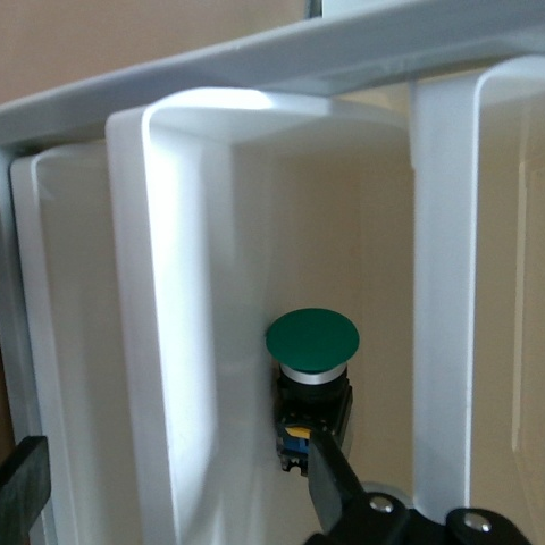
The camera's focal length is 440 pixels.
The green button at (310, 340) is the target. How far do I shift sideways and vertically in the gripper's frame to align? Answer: Right 0.053 m, up 0.034 m
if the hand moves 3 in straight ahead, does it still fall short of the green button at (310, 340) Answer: No
